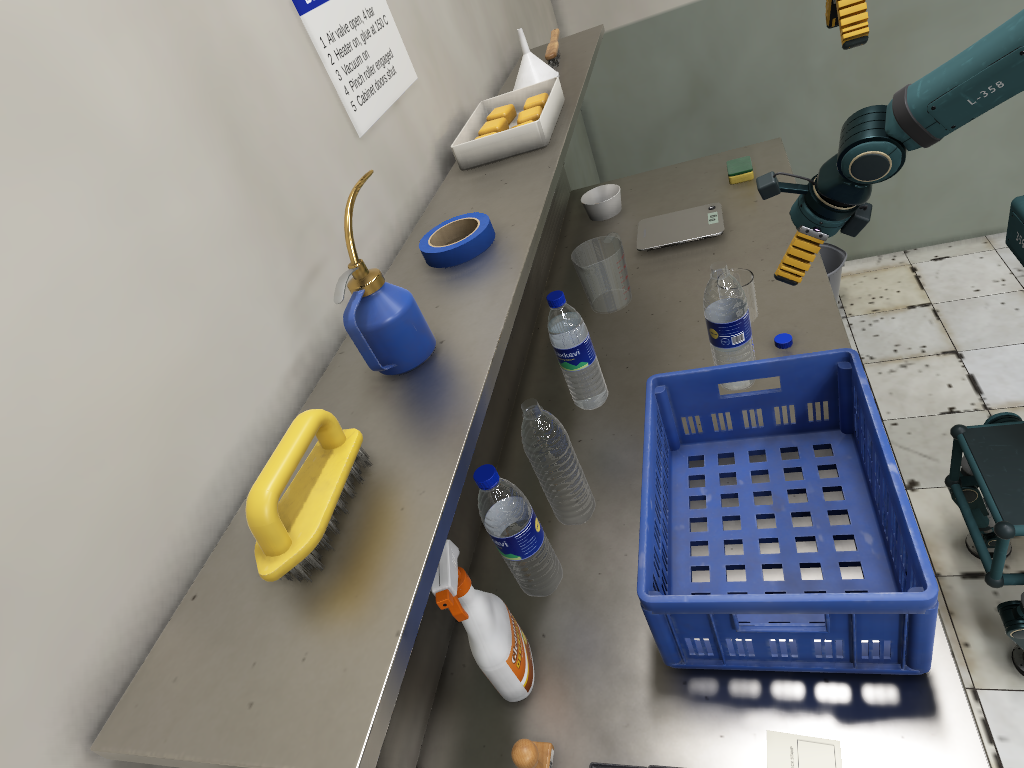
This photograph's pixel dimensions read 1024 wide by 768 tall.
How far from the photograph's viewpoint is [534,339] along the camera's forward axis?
1505 mm

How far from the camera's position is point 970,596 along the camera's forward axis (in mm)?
1592

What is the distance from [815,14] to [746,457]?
1966mm

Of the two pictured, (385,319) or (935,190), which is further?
(935,190)

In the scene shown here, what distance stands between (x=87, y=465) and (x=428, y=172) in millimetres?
825

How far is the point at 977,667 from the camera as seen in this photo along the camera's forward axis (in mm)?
1473

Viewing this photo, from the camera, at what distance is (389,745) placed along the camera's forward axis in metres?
0.79

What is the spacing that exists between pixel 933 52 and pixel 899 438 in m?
1.38

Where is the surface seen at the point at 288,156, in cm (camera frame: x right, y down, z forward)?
(-28.4, -28.9, 79.7)

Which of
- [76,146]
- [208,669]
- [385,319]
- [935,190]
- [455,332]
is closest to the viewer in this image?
[208,669]

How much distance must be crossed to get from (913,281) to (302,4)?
99.90 inches

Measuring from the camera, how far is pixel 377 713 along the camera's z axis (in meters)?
0.41

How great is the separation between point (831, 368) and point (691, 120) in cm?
190.7

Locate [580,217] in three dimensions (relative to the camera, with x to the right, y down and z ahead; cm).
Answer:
(21.1, -51.2, 192.6)

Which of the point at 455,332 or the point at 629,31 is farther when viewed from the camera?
the point at 629,31

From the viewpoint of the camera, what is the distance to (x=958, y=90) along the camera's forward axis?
636mm

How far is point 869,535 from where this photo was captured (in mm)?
847

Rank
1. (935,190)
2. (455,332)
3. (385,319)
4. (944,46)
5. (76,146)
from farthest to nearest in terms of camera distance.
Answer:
(935,190)
(944,46)
(455,332)
(385,319)
(76,146)

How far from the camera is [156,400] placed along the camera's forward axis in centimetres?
57.5

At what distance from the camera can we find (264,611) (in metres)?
0.52

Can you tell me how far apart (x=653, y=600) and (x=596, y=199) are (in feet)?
4.79

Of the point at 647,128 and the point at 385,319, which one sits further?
the point at 647,128

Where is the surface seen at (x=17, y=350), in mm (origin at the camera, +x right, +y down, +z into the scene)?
(-372, -25, 472)
